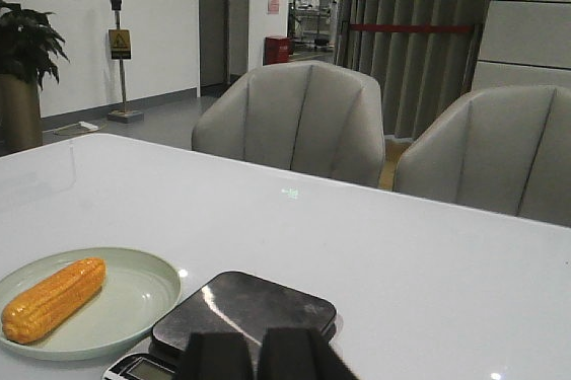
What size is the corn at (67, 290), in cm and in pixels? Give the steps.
True span: about 12.3 cm
Edges: (4, 333), (105, 266)
Apparent span = sqrt((105 - 4)^2 + (333 - 266)^2) = 121 px
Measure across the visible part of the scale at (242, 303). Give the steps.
True span: about 20.8 cm
Edges: (103, 376), (305, 294)
Apparent span = sqrt((305 - 103)^2 + (376 - 294)^2) = 218 px
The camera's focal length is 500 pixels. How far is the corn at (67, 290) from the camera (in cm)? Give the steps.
Depth = focal length * true span / apparent span = 500 * 12.3 / 121 = 50.8 cm
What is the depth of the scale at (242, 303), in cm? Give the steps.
Depth = focal length * true span / apparent span = 500 * 20.8 / 218 = 47.7 cm
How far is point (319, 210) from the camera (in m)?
0.801
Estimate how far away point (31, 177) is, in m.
0.901
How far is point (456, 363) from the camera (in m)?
0.471
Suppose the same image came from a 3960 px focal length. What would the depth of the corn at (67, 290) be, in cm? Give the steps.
Depth = focal length * true span / apparent span = 3960 * 12.3 / 121 = 402.5 cm
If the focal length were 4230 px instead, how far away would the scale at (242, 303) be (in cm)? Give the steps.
Depth = focal length * true span / apparent span = 4230 * 20.8 / 218 = 403.6 cm
